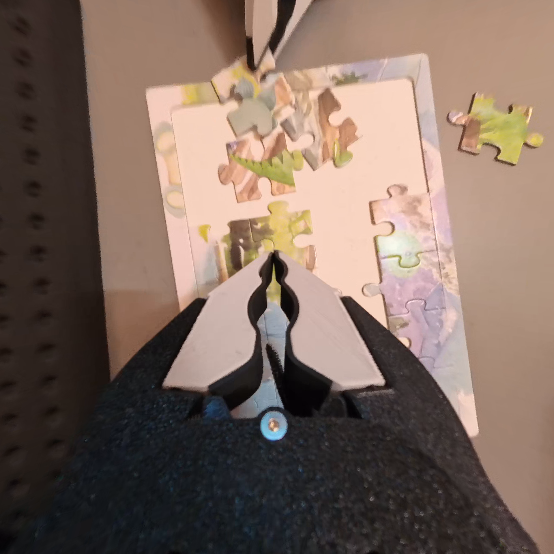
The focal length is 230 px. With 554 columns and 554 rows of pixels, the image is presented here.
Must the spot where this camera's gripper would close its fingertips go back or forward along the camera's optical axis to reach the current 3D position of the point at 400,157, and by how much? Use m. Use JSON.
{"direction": "forward", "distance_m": 0.029}

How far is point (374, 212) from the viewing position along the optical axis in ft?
0.592

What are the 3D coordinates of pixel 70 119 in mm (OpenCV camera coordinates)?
(-144, -110, 162)

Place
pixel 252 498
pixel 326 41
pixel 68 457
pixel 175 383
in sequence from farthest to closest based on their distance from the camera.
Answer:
pixel 326 41 > pixel 68 457 > pixel 175 383 > pixel 252 498

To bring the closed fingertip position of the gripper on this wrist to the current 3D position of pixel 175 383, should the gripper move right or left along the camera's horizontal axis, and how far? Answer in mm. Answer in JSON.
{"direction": "left", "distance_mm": 27}

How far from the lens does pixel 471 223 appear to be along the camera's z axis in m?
0.183

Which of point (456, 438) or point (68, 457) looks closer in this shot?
point (456, 438)

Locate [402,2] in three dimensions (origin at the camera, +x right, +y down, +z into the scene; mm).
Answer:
(97, -212, 179)

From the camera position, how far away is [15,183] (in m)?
0.150

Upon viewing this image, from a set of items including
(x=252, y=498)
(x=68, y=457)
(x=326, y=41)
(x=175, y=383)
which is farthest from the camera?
(x=326, y=41)

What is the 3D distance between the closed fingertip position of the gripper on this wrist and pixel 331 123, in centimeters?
11.6

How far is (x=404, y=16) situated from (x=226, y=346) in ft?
0.894

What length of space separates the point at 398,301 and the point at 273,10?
211 mm

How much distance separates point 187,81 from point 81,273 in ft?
0.529

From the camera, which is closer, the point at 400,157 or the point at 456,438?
the point at 456,438

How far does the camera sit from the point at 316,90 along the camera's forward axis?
0.586ft

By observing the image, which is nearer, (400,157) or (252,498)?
(252,498)

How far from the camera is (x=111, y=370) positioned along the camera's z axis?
0.577 ft

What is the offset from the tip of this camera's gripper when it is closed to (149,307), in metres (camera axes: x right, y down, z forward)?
(-0.096, 0.038, 0.024)

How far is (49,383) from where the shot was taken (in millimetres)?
154

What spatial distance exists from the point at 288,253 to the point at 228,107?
0.392 feet

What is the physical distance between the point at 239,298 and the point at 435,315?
16.6 centimetres

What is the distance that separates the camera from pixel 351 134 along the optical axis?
0.588 ft

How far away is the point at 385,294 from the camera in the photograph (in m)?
0.181

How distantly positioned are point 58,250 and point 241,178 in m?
0.134

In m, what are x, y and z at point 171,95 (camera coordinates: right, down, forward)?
(-0.079, -0.136, 0.175)

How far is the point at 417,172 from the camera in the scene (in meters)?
0.181
